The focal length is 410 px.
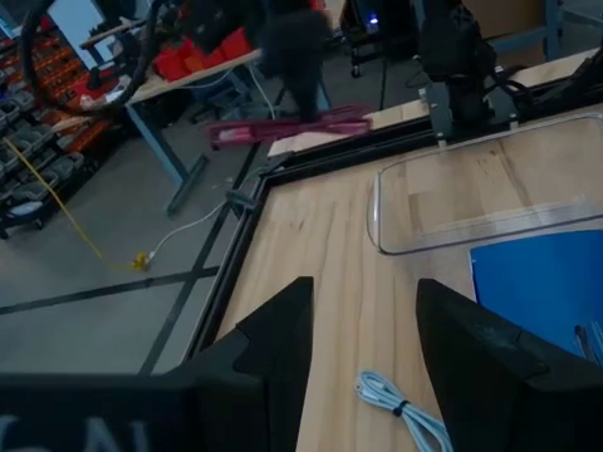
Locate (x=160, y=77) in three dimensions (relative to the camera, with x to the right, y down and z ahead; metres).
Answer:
(-0.829, -0.878, 2.475)

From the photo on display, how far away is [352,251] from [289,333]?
46.9 cm

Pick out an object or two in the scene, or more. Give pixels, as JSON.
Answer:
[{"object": "pale-blue cable", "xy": [396, 402]}]

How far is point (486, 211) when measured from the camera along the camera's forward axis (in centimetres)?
48.9

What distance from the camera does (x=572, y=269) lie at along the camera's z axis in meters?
0.180

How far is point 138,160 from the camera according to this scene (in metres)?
4.205

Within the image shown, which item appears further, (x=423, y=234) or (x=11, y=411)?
(x=423, y=234)

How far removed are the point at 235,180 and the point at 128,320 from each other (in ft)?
4.054

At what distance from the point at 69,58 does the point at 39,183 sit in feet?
5.100

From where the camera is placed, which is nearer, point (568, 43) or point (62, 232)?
point (568, 43)

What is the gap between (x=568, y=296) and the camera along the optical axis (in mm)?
171

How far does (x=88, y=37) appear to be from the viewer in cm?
465.3

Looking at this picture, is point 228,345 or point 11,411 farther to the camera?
point 228,345

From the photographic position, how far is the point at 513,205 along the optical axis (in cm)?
47.9

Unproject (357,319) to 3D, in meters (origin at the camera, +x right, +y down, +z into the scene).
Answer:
(0.062, 0.104, 0.447)

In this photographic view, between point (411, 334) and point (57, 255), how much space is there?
11.191 feet

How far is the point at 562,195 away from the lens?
1.503 ft

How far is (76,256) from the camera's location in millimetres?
3058
